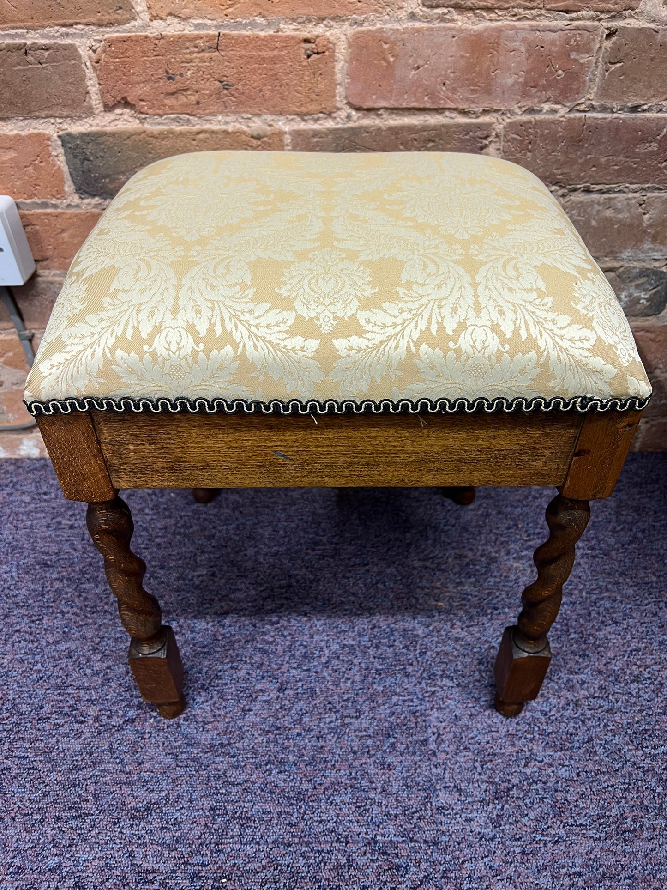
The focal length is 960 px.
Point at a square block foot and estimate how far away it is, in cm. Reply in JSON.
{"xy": [518, 674], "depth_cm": 80.2}
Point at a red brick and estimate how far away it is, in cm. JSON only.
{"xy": [471, 66], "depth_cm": 85.6}
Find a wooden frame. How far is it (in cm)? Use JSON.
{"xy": [334, 463], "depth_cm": 67.4}
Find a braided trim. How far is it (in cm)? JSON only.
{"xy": [332, 404], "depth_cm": 63.0}
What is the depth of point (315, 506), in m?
1.061
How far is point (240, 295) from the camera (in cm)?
62.8
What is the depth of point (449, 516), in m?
1.049
